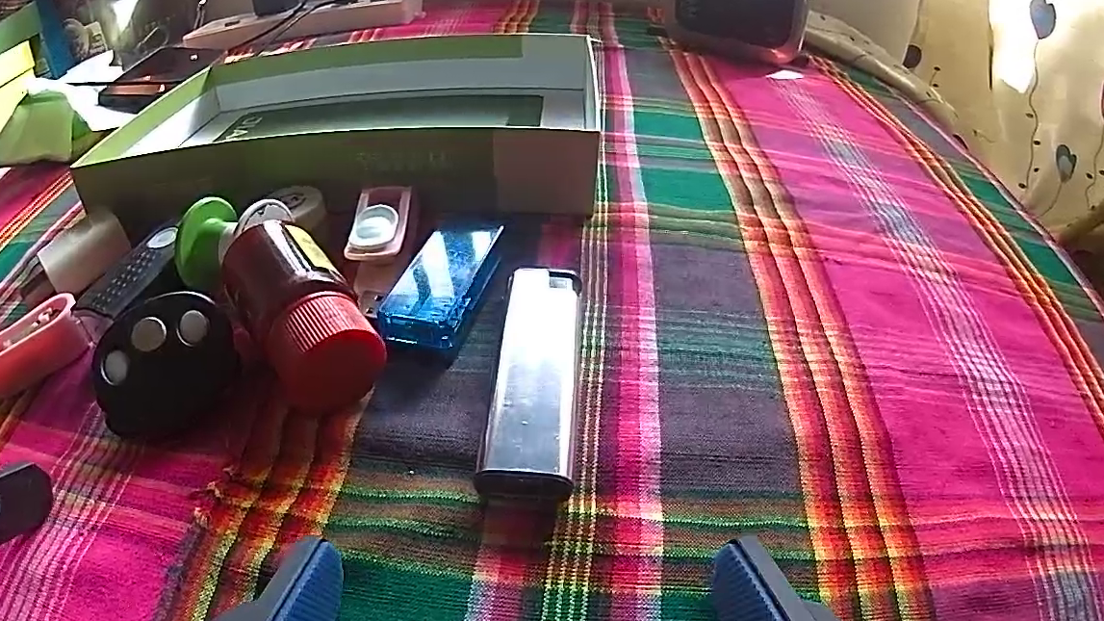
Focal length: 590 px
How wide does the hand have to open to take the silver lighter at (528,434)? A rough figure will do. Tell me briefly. Best guess: 0.02 m.
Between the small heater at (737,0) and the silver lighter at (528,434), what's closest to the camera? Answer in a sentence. The silver lighter is in front.
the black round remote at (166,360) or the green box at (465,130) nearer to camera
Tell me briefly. Going with the black round remote.
